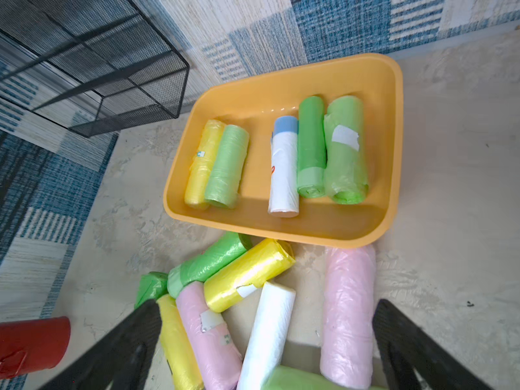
Query: Depth estimate for the green roll at (346,186), please. In millimetres, please.
Result: About 264 millimetres.
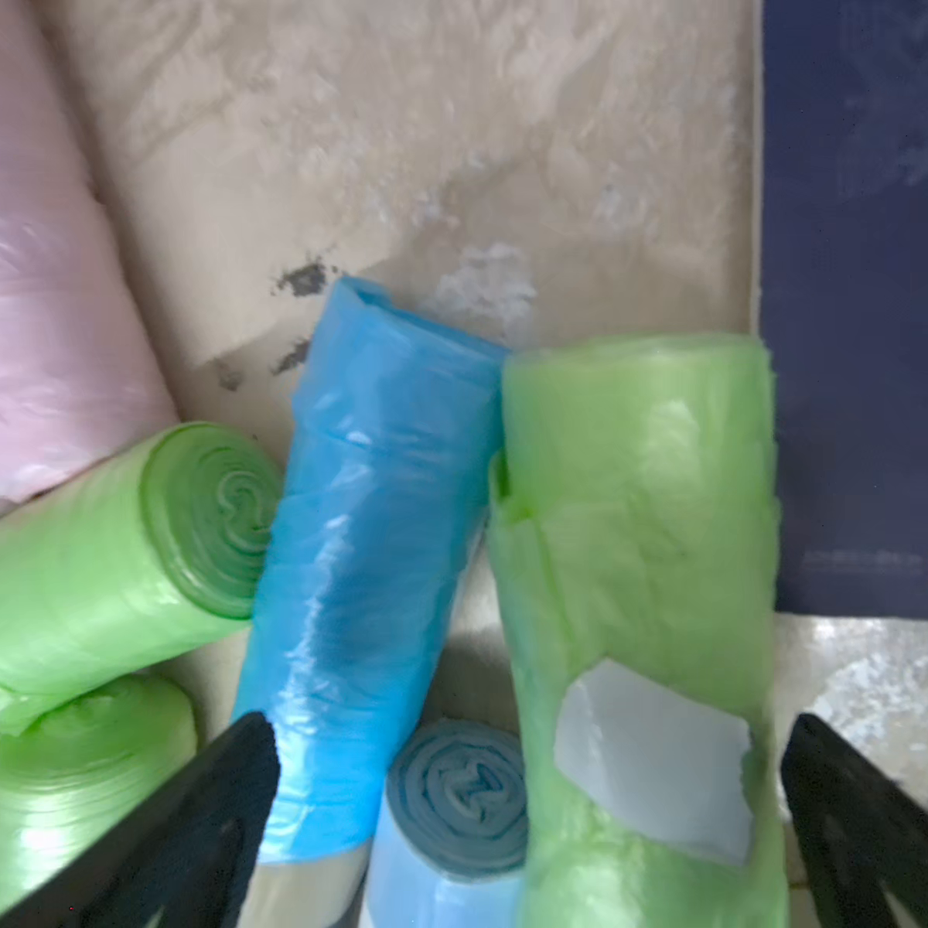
Query: Depth estimate for the light green roll at (67,775), please. In millimetres, please.
Result: About 144 millimetres.
